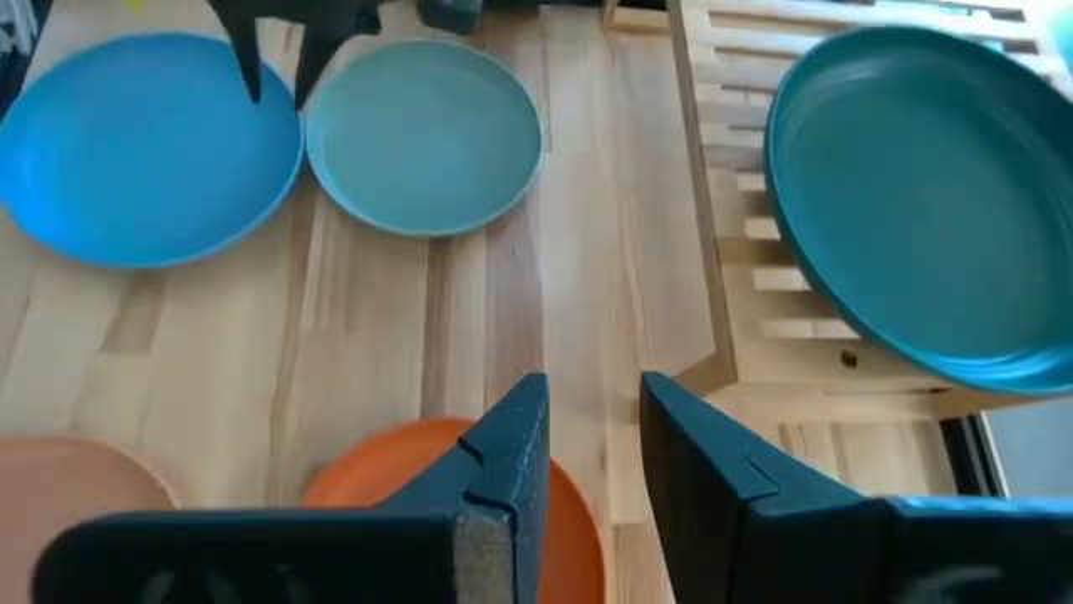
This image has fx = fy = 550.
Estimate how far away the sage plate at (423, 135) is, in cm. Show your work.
True size: about 18.8 cm
Edge pixels: (305, 137), (542, 137)
Size in the image = 542 - 305 = 237 px
Distance = focal length * true size / size in the image = 550 * 18.8 / 237 = 43.6 cm
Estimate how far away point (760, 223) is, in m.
0.271
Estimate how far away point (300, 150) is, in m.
0.410
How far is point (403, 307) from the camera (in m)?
0.403
